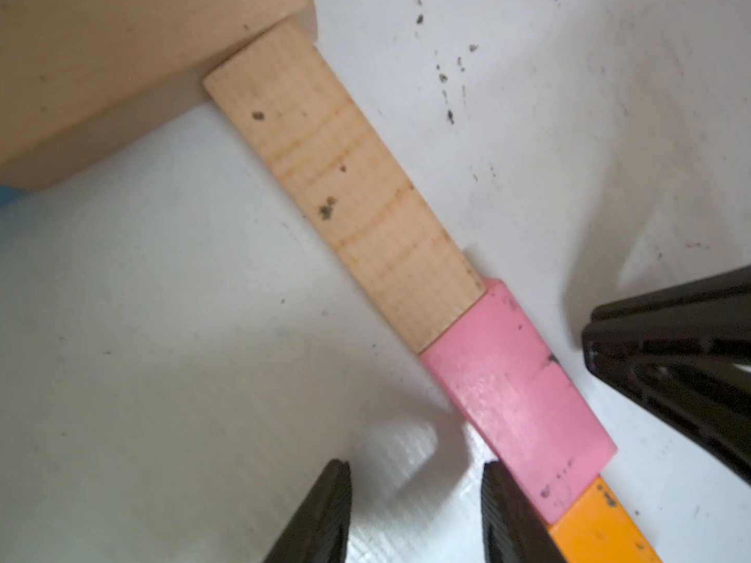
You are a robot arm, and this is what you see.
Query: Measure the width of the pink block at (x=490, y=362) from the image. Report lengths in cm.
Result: approximately 2.7 centimetres
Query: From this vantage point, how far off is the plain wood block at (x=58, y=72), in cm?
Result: approximately 6.8 centimetres
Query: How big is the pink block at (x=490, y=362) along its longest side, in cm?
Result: approximately 5.9 centimetres
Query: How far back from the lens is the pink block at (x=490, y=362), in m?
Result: approximately 0.090 metres
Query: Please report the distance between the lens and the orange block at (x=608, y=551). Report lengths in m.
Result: approximately 0.103 metres
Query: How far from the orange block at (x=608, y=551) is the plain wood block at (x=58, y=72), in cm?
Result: approximately 17.4 centimetres
